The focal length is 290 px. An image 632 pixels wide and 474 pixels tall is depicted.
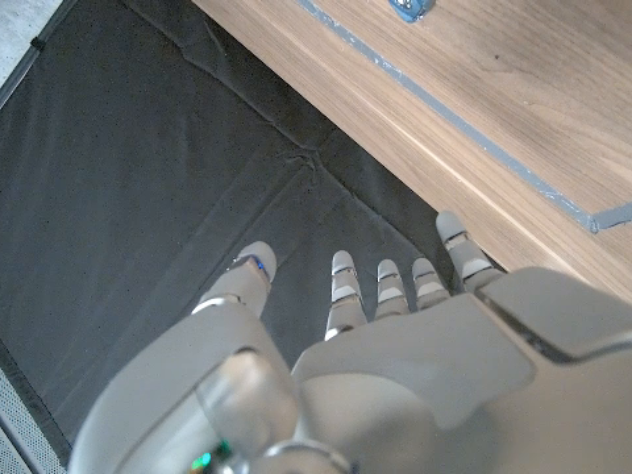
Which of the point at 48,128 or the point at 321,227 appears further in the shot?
the point at 48,128

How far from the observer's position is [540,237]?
0.338 metres

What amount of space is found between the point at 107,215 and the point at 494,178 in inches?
31.30

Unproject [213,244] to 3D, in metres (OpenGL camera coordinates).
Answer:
(-0.214, -0.015, -0.651)

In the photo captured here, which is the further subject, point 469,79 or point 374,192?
point 374,192

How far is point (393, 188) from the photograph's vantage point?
59.9 cm

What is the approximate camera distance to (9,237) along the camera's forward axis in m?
0.792

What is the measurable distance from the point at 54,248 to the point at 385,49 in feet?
2.754

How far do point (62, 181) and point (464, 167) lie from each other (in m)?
0.904

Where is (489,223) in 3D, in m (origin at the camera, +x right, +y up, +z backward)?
(0.259, 0.019, -0.414)

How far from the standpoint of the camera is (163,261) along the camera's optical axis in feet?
2.203

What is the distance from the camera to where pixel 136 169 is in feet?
2.395

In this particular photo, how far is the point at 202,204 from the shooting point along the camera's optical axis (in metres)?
0.673

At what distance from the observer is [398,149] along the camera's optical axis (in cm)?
47.1

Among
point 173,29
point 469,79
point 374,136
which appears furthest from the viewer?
point 173,29

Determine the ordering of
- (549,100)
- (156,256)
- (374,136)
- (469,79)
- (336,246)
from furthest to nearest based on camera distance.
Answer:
(156,256), (336,246), (374,136), (469,79), (549,100)

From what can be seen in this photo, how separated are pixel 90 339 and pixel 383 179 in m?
0.710

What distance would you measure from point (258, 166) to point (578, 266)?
58.0 cm

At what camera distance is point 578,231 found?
0.901ft

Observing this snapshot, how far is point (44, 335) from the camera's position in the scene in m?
0.718

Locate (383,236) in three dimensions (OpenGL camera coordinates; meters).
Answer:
(0.141, 0.001, -0.588)

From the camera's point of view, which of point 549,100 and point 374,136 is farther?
point 374,136

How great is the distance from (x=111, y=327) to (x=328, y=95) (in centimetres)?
63.7
